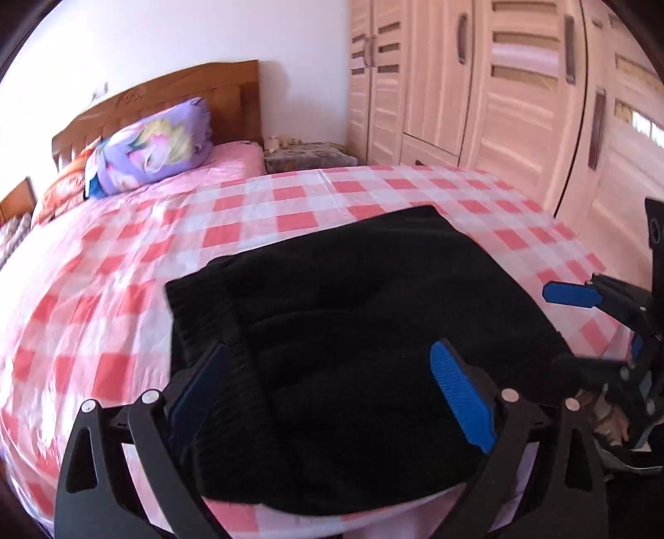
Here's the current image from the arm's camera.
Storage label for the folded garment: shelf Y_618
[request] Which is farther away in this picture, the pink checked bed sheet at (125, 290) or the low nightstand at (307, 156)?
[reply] the low nightstand
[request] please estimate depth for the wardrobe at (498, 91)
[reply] 479 millimeters
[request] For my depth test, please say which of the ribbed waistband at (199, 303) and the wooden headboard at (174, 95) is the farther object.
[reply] the wooden headboard
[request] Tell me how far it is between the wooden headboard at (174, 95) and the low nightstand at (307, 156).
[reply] 1012 millimeters
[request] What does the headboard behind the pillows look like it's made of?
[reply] It looks like it's made of brown wood.
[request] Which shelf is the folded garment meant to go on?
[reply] The folded garment is meant to go on shelf Y_618.
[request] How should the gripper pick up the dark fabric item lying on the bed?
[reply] Pinch it gently by an edge and lift slowly so the checked sheet underneath isn't dragged along.
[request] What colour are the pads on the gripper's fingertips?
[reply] The pads on the gripper's fingertips are blue.
